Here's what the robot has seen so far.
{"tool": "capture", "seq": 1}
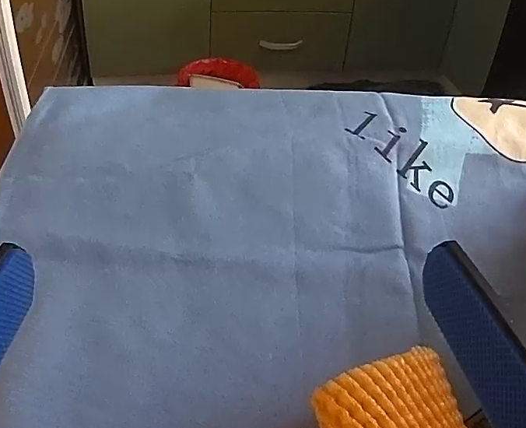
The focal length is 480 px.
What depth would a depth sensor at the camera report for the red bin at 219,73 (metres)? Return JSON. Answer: {"result_m": 1.350}
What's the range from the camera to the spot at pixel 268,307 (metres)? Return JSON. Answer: {"result_m": 0.234}
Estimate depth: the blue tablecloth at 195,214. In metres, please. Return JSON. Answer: {"result_m": 0.262}
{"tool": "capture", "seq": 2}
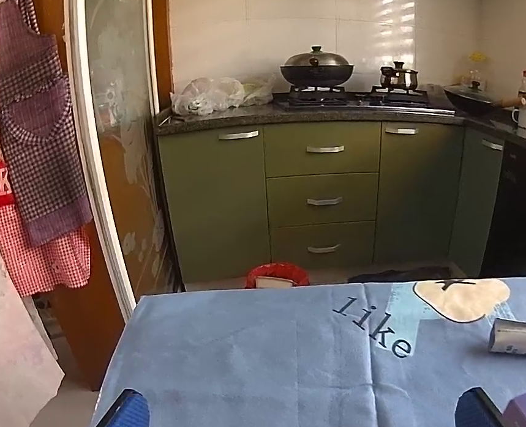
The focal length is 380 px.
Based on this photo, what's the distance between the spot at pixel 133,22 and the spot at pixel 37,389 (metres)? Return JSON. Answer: {"result_m": 1.220}
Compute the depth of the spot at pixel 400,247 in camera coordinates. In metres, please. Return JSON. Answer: {"result_m": 1.629}
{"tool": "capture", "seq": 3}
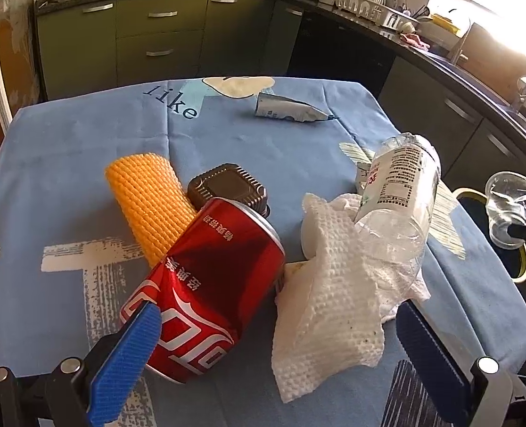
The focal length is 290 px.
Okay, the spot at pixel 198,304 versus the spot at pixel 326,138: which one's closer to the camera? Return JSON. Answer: {"result": "spot at pixel 198,304"}
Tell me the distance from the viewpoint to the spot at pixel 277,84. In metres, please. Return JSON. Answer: {"result_m": 0.444}
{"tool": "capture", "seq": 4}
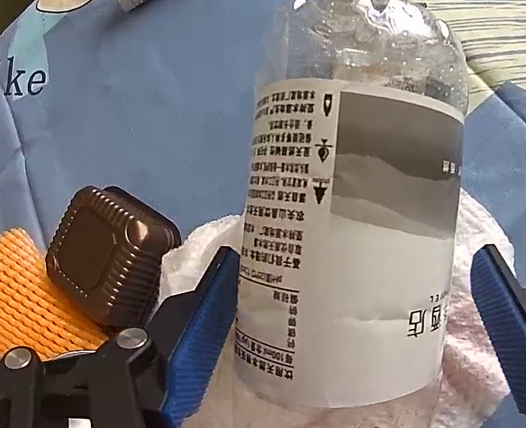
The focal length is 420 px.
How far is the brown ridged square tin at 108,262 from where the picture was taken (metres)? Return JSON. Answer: {"result_m": 0.195}
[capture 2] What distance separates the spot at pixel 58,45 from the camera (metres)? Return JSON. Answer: {"result_m": 0.728}
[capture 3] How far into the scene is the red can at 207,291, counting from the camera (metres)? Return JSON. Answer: {"result_m": 0.161}
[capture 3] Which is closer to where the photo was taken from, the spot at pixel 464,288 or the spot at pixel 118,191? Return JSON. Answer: {"result": "spot at pixel 118,191"}
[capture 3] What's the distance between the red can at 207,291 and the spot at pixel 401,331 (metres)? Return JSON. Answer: {"result_m": 0.107}
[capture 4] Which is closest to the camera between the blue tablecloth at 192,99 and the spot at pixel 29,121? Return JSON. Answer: {"result": "blue tablecloth at 192,99"}
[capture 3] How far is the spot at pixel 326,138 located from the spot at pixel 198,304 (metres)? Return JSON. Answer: {"result_m": 0.315}
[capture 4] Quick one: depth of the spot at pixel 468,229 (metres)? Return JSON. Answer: {"result_m": 0.138}
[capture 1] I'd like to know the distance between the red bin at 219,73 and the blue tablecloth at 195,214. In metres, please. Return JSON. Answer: {"result_m": 1.165}
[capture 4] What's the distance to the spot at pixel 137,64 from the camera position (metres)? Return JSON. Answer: {"result_m": 0.259}
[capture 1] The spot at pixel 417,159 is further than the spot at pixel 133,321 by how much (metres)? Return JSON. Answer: {"result_m": 0.079}
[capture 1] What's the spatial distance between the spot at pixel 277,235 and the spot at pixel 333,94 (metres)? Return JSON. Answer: {"result_m": 0.130}
